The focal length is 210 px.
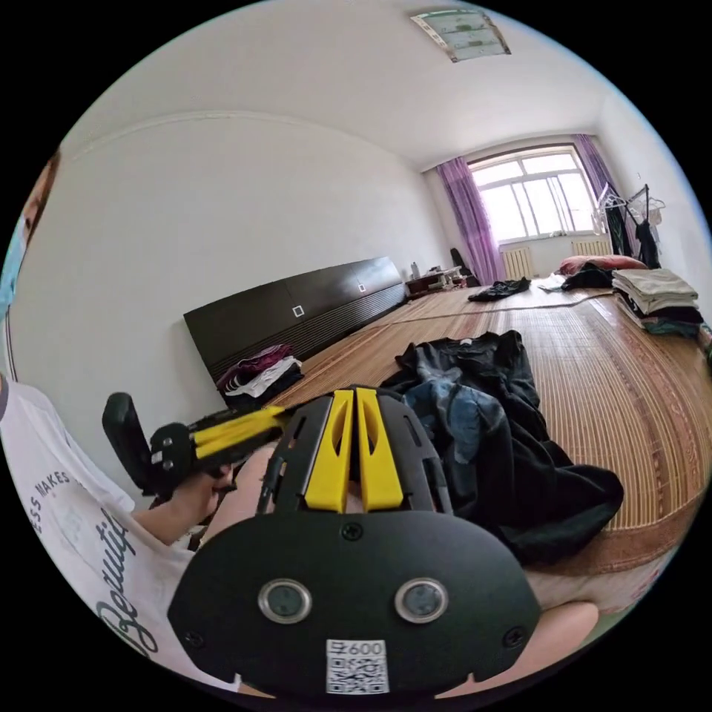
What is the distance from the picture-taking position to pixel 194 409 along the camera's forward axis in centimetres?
99.2

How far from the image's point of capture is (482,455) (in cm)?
27.0

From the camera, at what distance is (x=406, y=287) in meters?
2.415

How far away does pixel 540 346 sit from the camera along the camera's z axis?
478 mm

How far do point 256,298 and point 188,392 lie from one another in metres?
0.718

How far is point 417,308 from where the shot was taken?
1.611 m

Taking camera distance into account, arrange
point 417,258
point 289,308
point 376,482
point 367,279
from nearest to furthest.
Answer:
point 376,482 < point 289,308 < point 367,279 < point 417,258

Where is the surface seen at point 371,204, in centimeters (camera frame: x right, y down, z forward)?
(19.6, -186.3, 199.1)

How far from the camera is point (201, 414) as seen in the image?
101.4cm

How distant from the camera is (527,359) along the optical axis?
1.496 ft

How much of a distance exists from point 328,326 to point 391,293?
933 mm

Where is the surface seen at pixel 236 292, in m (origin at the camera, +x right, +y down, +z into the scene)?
(-0.752, -0.462, 1.155)

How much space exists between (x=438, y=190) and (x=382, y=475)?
15.586 ft

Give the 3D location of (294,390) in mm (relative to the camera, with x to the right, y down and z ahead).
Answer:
(-254, 106, 852)

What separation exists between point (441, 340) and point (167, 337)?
140.6 cm

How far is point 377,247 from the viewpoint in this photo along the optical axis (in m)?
2.062

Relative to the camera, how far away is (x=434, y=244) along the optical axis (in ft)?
9.841

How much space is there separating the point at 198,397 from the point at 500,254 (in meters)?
4.604

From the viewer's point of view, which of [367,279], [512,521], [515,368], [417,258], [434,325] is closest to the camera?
[512,521]

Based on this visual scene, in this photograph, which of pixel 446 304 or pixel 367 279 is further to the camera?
pixel 367 279

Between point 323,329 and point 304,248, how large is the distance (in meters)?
0.684

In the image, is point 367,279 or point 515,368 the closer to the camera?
point 515,368

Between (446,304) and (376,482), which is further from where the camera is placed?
(446,304)
